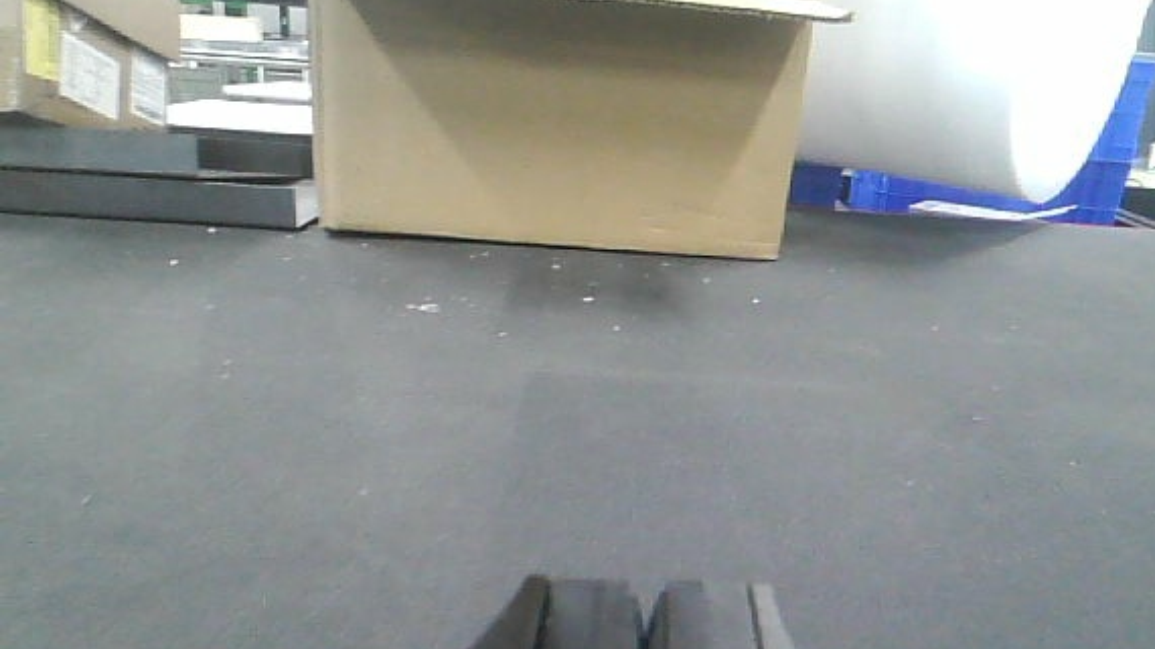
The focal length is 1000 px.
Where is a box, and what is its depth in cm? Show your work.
Position in the image: (619, 118)
Edges: (317, 124), (799, 124)
Apparent size = 799 - 317 = 482 px
Actual size: about 42.7 cm
Distance from the camera = focal length * actual size / apparent size = 1000 * 42.7 / 482 = 88.6 cm
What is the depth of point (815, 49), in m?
1.07
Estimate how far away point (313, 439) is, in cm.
50.1
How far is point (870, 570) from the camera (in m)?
0.42
